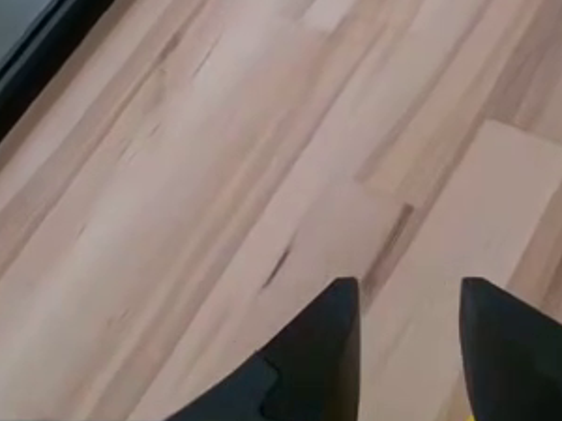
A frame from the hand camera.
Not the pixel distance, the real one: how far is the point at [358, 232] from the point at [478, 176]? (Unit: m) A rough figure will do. 0.06
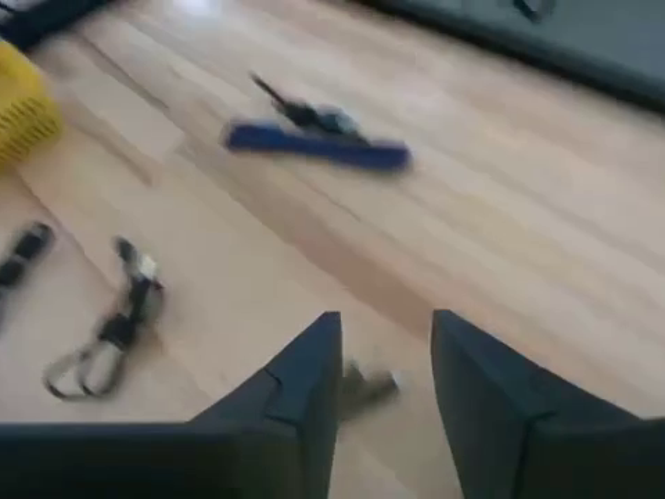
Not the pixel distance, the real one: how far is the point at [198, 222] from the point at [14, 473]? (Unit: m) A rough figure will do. 0.34
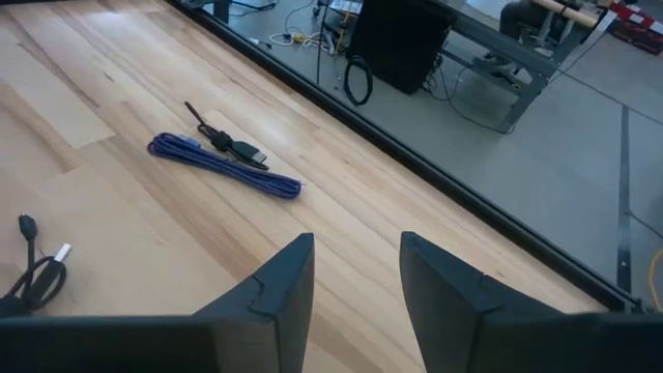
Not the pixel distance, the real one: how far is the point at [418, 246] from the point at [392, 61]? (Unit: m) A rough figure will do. 2.54
